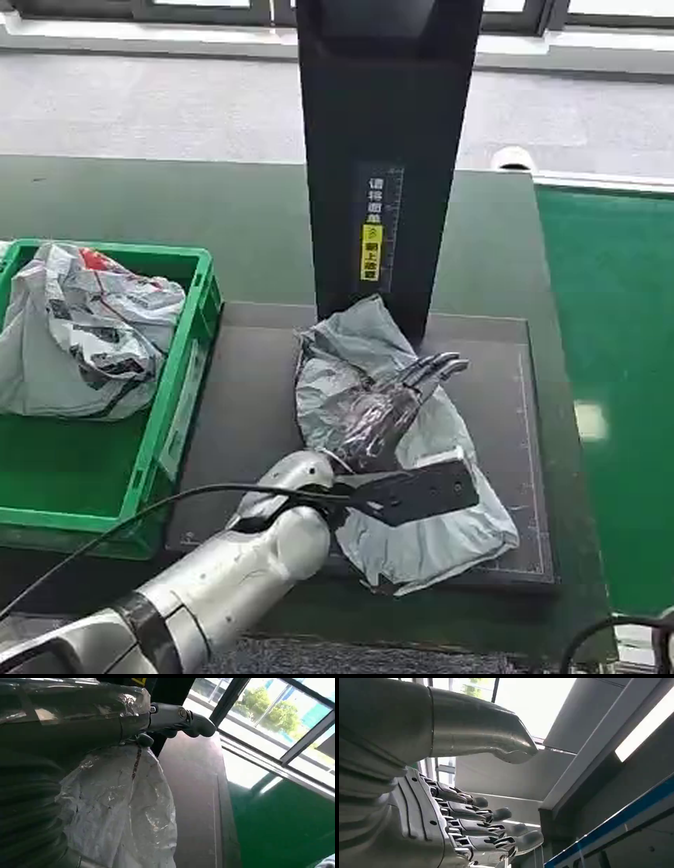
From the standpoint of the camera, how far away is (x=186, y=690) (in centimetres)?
25.2

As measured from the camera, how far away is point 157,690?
0.26 meters

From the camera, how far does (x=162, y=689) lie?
0.840ft
